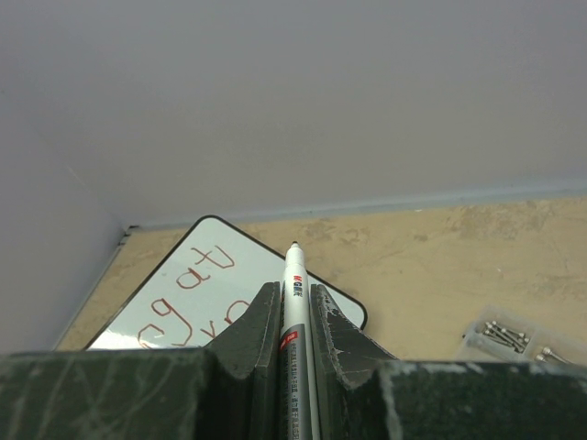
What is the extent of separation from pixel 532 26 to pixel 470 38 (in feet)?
0.245

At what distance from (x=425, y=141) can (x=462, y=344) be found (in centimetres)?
33.7

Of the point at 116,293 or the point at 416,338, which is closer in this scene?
the point at 416,338

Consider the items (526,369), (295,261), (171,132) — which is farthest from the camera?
(171,132)

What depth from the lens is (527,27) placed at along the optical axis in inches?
20.23

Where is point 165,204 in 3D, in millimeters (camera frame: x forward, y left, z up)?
(955, 304, 36)

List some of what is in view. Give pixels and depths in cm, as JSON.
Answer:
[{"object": "marker", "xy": [295, 269], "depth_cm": 15.5}]

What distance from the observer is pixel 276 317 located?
0.110 meters

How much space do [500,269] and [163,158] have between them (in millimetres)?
669

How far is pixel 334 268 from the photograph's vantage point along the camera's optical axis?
2.320 ft

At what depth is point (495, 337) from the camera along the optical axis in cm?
50.8

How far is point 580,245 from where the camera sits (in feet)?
1.889

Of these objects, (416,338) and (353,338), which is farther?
(416,338)

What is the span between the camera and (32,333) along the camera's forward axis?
82.2 cm

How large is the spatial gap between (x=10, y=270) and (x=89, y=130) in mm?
321

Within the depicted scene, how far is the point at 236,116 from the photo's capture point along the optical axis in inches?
28.49

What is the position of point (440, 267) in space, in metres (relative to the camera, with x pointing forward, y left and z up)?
(0.631, -0.236, -0.076)

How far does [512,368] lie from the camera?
3.3 cm
